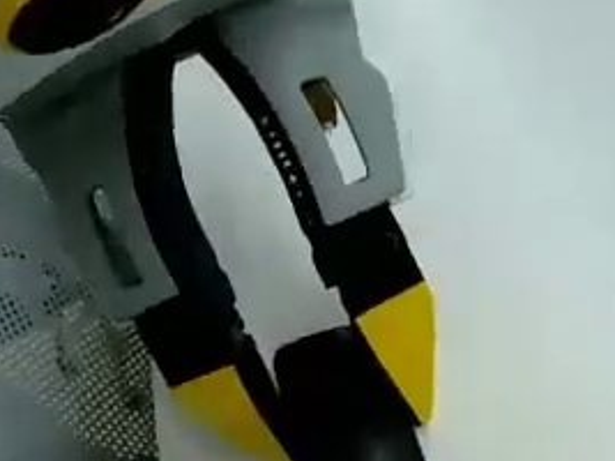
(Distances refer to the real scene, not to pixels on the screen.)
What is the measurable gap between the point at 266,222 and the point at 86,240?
0.373 feet

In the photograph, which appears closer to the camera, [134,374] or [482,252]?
[482,252]

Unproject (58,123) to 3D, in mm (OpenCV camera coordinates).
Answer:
(-67, -30, 116)

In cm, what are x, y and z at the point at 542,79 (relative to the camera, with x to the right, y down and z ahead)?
(12.2, -8.8, 23.8)

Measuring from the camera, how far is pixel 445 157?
0.219 meters

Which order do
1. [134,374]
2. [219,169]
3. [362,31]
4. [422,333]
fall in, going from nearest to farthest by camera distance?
[422,333] → [134,374] → [219,169] → [362,31]

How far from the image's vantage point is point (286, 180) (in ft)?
0.420

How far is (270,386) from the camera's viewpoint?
0.155 m

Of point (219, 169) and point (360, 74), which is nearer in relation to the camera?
point (360, 74)

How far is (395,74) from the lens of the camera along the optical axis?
27.9cm

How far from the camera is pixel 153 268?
12.7 centimetres

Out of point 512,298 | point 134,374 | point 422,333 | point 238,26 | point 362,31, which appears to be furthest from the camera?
point 362,31

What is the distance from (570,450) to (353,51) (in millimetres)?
130

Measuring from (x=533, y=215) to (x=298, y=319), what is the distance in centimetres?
10.3

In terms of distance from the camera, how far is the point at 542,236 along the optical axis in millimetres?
174

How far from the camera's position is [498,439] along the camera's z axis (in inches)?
5.22

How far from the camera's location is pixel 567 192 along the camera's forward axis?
0.603 ft

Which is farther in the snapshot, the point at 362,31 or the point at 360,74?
the point at 362,31

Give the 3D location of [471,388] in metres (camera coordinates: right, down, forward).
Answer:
(0.053, 0.052, 0.147)

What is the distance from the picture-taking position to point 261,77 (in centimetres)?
11.5

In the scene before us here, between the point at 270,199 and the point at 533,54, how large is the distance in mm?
175

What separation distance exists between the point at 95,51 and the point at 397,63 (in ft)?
0.745

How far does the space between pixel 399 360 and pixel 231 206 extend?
0.140 m
